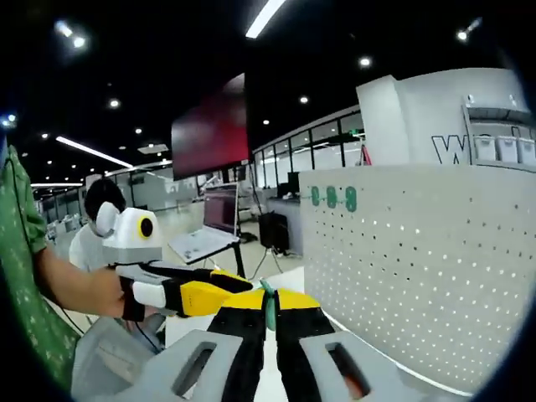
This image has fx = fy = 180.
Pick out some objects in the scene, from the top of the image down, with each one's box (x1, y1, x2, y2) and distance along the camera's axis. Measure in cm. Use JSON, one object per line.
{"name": "large display screen", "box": [171, 75, 250, 180], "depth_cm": 64.8}
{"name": "black computer monitor", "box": [287, 172, 300, 193], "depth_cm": 296.2}
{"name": "laptop", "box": [168, 183, 240, 264], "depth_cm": 83.9}
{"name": "black computer monitor", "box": [277, 183, 291, 198], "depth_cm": 295.7}
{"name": "black speaker", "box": [259, 212, 290, 252], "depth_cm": 271.7}

